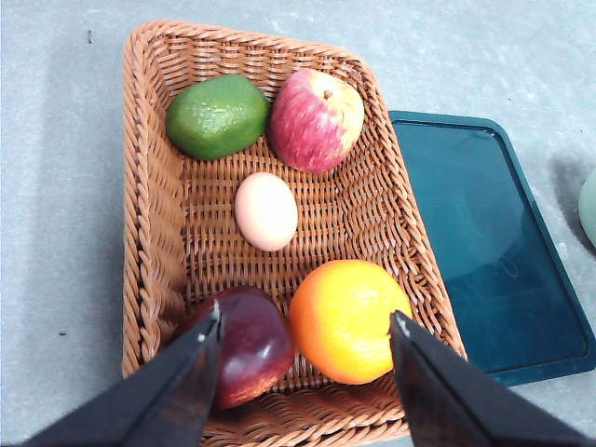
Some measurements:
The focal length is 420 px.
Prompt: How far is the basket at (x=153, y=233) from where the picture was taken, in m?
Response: Depth: 0.244 metres.

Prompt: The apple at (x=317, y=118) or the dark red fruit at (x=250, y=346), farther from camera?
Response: Looks like the apple.

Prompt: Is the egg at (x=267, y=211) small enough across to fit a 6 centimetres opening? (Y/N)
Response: Y

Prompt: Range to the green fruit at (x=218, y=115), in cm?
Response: Approximately 29.4 centimetres.

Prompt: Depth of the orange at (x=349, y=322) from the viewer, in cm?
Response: Looks like 24.7 centimetres.

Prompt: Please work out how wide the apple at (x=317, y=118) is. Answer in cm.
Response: I'd put it at 6.9 centimetres.

